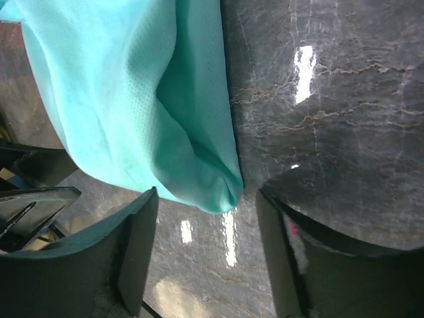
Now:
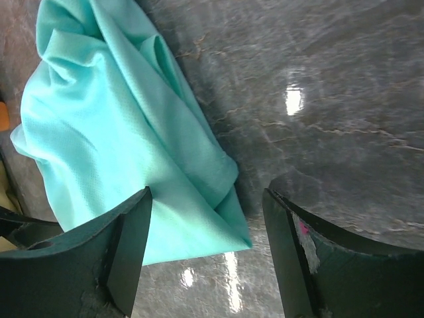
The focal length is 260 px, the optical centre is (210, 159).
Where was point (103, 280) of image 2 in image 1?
on the gripper
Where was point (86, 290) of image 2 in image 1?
on the gripper
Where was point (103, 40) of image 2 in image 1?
out of view
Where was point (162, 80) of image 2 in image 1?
out of view
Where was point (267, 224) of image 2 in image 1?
on the gripper
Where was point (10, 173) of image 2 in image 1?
out of view
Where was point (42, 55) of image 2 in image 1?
out of view
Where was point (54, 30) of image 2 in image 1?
out of view
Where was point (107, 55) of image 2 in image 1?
out of view
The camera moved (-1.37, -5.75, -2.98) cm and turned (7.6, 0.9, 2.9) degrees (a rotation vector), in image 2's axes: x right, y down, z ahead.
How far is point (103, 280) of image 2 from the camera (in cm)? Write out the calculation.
In image 1: it moves with the camera, so can't triangulate
Depth by eye: about 8.2 cm
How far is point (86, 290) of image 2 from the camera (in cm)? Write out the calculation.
In image 1: it moves with the camera, so can't triangulate
Depth by eye: about 7.1 cm
